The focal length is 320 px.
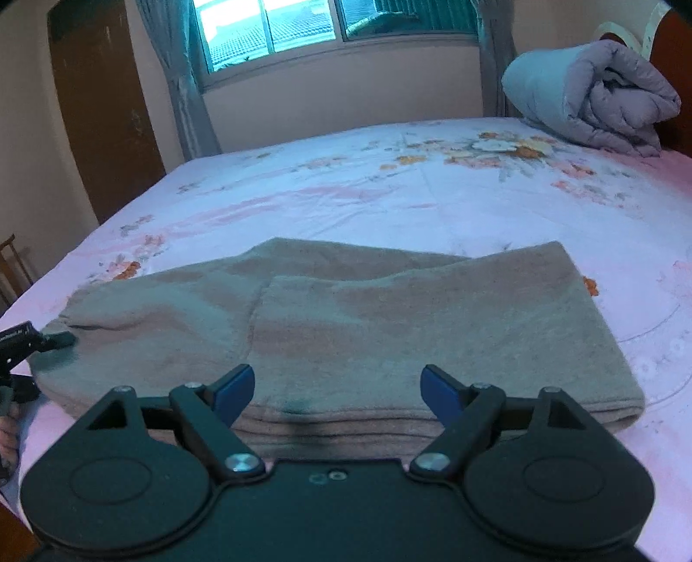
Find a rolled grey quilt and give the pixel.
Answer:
[590, 98]

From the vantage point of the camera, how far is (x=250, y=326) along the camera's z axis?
0.26 meters

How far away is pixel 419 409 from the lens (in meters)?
0.17

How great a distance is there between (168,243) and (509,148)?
2.465ft

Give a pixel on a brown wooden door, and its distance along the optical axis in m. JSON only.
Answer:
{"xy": [103, 107], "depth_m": 1.422}

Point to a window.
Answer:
[303,24]

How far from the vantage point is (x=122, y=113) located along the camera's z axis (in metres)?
1.46

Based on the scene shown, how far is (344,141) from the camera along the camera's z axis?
918 millimetres

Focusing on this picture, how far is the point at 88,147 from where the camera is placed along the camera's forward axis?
1.56m

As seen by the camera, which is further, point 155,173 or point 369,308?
point 155,173

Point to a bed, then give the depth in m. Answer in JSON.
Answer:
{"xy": [433, 190], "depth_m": 0.468}

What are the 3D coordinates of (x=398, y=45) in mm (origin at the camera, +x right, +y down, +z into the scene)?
(269, -1206, 1318)

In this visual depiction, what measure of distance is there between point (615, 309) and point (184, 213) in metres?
0.74

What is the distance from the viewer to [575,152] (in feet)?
1.97

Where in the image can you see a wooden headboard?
[670, 47]

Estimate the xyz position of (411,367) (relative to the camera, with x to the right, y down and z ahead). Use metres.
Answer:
(0.042, 0.056, 0.202)

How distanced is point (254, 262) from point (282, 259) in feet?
0.10

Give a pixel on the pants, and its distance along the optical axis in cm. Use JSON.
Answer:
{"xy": [347, 328], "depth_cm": 24.5}

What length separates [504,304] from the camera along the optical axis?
23.3 cm

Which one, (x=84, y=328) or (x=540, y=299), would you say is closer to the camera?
(x=540, y=299)

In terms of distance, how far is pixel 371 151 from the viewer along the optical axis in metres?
0.75

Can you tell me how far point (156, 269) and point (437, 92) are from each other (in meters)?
1.57

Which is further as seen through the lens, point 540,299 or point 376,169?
point 376,169
